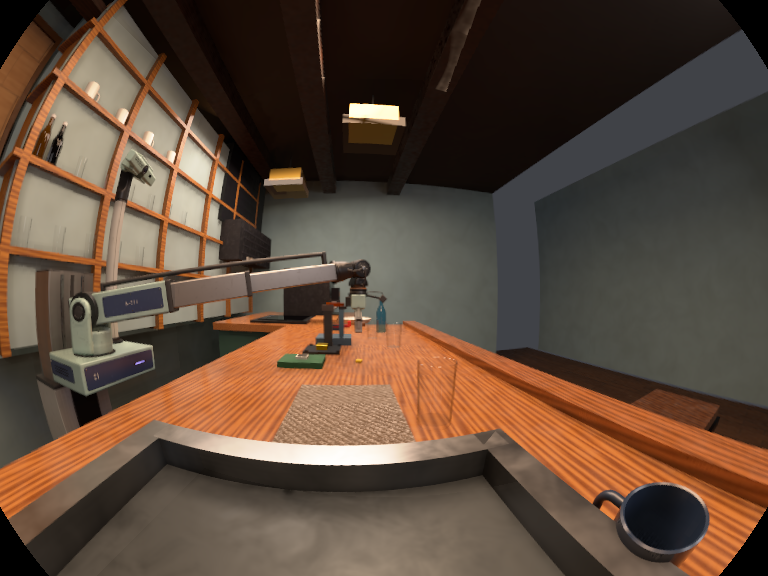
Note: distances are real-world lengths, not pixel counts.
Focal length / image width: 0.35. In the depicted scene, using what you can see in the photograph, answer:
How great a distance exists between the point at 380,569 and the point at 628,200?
4.765 meters

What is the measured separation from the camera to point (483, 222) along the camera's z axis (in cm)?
423.0

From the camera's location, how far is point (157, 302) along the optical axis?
1.849ft

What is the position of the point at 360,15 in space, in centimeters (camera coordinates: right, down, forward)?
(-15.3, -176.9, 107.4)

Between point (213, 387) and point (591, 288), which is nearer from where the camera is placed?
point (213, 387)

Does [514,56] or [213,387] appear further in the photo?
[514,56]

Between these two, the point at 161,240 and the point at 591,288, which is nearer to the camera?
the point at 161,240

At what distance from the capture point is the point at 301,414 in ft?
1.517

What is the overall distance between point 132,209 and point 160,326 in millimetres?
807

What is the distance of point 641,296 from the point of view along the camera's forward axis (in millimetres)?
2563

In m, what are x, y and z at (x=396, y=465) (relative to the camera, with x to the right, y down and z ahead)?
(0.013, 0.185, 0.235)

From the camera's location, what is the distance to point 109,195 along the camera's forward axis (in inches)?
31.99

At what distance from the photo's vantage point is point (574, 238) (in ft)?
13.195

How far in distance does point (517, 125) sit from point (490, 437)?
3025mm

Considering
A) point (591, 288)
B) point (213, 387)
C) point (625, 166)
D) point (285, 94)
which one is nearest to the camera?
point (213, 387)

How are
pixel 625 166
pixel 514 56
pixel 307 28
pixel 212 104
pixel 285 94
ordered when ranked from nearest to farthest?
pixel 307 28
pixel 514 56
pixel 212 104
pixel 285 94
pixel 625 166

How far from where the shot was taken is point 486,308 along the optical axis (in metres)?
4.195

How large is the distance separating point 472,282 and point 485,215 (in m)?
1.198

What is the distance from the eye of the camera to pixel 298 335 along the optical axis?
1568 mm

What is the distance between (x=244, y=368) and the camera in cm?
79.2

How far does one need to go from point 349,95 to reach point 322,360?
89.42 inches

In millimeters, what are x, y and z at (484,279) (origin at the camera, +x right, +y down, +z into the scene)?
(1666, -141, 4202)

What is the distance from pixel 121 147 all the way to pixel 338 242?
3219 millimetres
